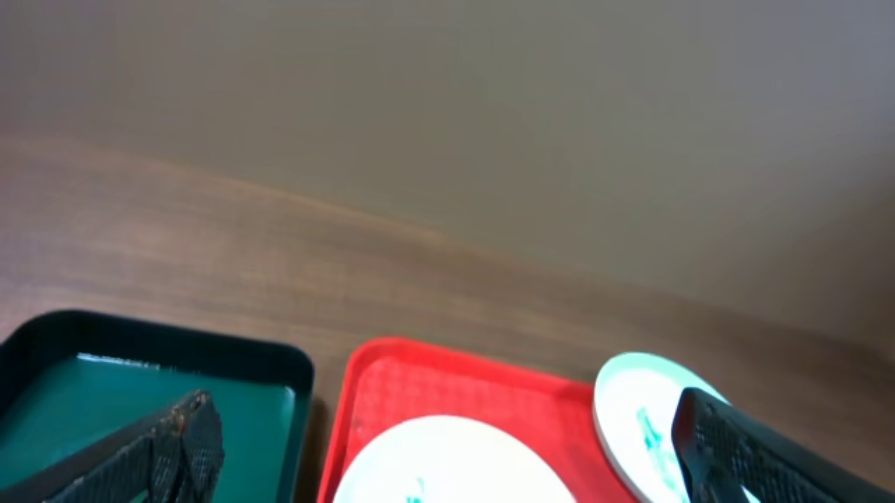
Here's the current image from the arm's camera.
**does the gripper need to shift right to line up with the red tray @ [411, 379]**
nope

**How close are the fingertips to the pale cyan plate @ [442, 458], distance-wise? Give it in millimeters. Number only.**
275

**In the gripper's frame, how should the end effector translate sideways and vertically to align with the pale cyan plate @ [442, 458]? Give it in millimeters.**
4 left and 218 down

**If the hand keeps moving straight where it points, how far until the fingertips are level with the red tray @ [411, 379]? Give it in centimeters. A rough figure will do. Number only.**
24

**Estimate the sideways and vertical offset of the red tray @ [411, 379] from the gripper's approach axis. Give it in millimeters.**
33 left and 206 down

